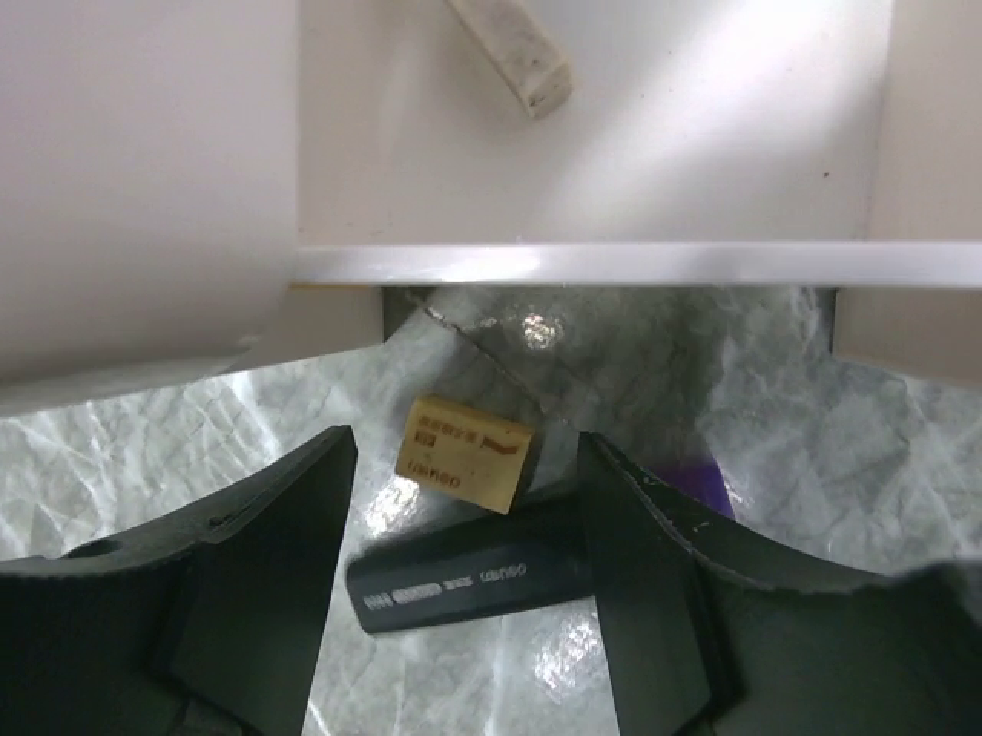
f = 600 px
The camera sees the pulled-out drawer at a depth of eighty-one millimetres.
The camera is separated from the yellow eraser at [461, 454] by one hundred fifty-five millimetres.
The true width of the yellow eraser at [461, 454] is twenty-four millimetres.
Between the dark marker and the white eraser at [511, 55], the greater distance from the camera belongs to the dark marker.
